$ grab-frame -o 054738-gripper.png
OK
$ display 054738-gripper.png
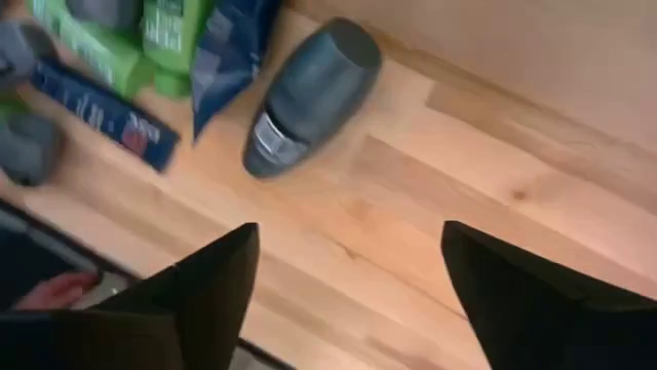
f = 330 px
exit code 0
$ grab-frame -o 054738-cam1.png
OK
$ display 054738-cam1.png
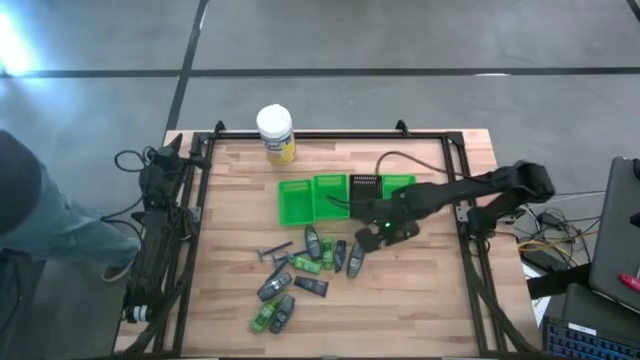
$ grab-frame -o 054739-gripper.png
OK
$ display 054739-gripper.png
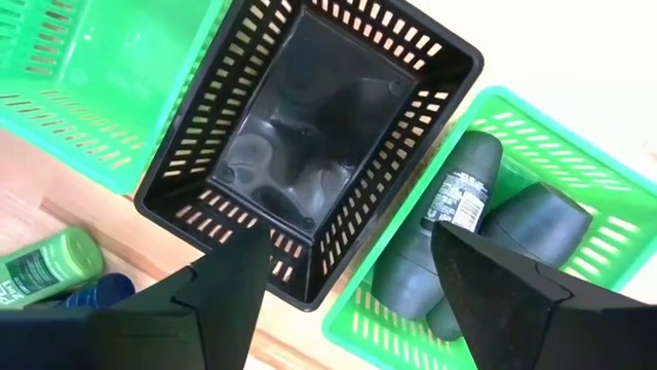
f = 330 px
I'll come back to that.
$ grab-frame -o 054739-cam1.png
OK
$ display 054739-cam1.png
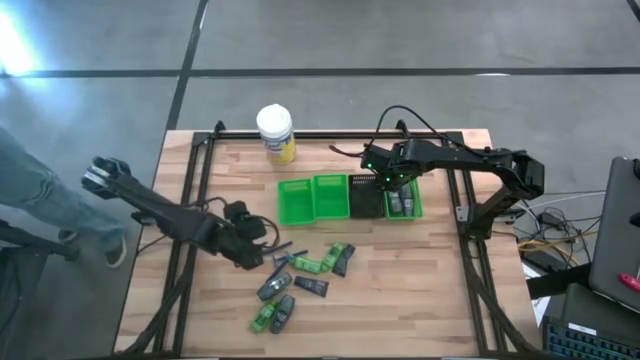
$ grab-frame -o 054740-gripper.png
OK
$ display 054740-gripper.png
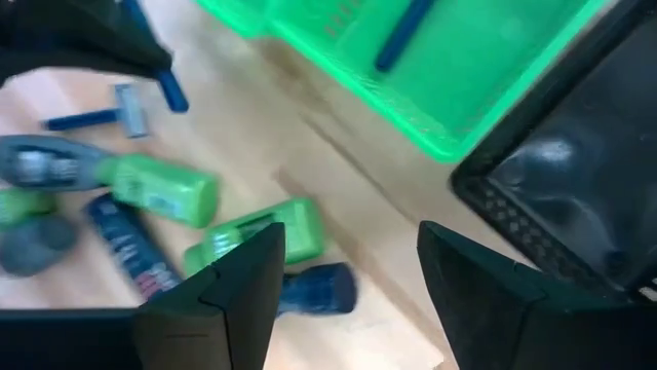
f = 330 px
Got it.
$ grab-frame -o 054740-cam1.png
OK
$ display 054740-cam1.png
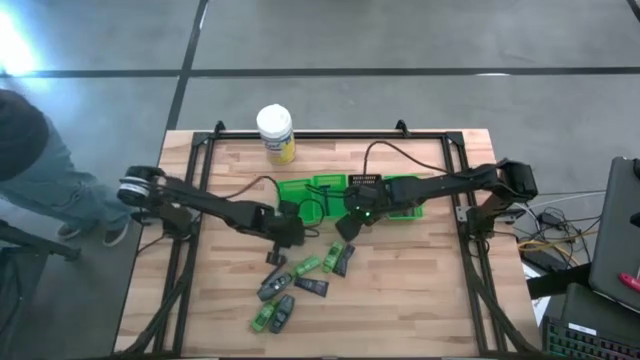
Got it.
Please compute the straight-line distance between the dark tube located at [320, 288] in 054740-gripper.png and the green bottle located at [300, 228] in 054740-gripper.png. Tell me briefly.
About 36 millimetres.
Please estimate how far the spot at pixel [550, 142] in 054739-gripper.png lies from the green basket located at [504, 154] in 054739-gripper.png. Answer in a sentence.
They're about 43 millimetres apart.
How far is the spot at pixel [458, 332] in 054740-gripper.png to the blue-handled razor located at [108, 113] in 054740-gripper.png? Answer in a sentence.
They're about 296 millimetres apart.
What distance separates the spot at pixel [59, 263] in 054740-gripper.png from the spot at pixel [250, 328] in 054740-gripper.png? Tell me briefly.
Roughly 335 millimetres in a straight line.
